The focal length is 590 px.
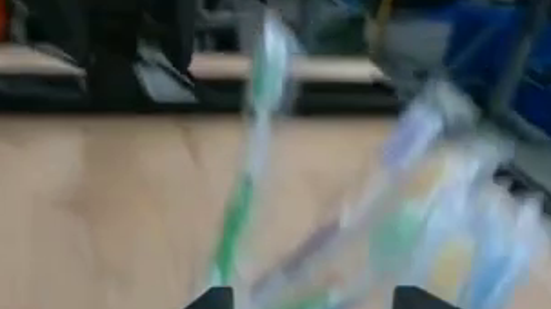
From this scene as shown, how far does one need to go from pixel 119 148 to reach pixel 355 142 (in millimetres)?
246

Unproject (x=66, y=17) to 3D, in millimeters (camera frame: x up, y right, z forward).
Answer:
(55, -84, 237)

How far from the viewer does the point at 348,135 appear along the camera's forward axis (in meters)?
0.64

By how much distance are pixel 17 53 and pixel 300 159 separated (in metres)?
0.34

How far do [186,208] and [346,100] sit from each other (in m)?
0.28

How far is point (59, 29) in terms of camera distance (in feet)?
0.79

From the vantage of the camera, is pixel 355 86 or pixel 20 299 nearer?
pixel 20 299

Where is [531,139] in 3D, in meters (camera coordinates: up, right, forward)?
(0.070, 1.248, 2.915)

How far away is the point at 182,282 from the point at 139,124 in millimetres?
237

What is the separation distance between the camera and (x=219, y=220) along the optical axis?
1.518ft

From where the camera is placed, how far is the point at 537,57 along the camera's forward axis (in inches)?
127.57

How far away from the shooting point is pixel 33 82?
57.7 centimetres

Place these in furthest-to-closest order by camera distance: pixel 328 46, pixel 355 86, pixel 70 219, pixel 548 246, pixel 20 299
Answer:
pixel 328 46 > pixel 355 86 > pixel 548 246 > pixel 70 219 > pixel 20 299

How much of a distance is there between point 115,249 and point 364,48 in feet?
8.77

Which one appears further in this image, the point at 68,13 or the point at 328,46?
the point at 328,46

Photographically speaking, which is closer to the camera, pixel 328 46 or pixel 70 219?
pixel 70 219

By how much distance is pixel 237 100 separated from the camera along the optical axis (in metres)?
0.63

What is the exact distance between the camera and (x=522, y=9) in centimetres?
291.0

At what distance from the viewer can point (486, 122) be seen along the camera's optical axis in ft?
10.07

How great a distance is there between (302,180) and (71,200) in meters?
0.20

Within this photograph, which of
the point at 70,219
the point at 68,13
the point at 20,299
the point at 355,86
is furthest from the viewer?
the point at 355,86

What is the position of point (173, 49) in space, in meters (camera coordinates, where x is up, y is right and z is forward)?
(0.048, -0.048, 0.277)

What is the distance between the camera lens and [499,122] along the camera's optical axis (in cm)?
305.7
